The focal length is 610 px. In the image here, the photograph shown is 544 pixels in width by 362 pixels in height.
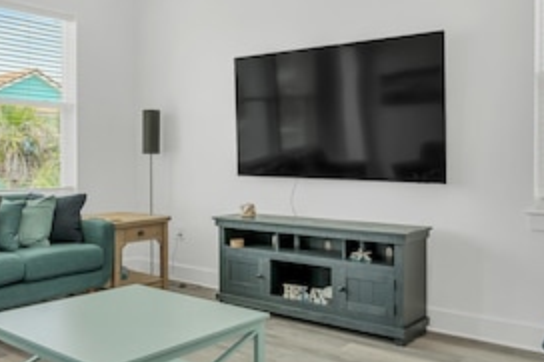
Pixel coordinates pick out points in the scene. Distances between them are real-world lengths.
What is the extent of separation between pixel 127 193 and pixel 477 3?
3501mm

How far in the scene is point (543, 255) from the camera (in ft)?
12.2

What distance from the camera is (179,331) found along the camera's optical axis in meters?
2.49

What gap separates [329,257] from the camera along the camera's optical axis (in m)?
4.16

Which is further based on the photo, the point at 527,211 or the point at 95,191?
the point at 95,191

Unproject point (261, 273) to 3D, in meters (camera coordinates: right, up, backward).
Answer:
(-0.09, -0.66, -4.39)

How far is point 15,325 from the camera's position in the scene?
2478 millimetres

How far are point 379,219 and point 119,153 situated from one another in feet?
8.66

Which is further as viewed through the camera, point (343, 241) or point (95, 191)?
point (95, 191)

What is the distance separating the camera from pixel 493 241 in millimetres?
3878

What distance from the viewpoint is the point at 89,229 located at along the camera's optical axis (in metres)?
4.56

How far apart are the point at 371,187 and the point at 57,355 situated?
2.69 meters

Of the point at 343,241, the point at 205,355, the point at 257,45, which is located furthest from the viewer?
the point at 257,45

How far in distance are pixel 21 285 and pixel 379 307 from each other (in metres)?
2.32

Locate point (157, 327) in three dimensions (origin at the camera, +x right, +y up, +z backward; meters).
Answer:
(-0.49, -0.61, -2.54)

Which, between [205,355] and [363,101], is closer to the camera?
[205,355]

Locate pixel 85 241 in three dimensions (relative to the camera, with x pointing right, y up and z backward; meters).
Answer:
(-1.45, -0.46, -4.57)

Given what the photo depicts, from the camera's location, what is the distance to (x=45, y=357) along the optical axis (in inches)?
87.5

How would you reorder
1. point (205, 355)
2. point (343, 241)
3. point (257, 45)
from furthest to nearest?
point (257, 45) → point (343, 241) → point (205, 355)

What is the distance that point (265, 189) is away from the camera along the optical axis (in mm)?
4909

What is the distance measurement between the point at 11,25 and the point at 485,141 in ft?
12.3

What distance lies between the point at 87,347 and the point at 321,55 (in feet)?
9.45

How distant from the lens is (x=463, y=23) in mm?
3917
